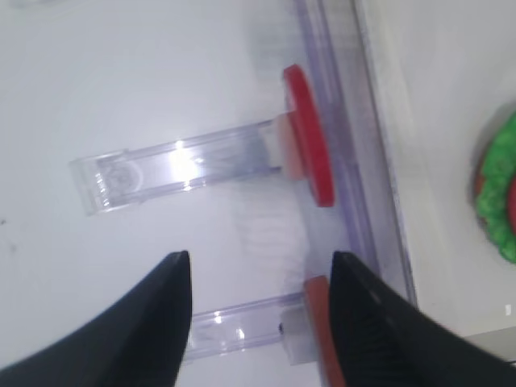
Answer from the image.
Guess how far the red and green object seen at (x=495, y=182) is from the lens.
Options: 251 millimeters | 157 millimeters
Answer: 251 millimeters
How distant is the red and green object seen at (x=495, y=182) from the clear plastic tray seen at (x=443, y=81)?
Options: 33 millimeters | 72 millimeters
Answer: 72 millimeters
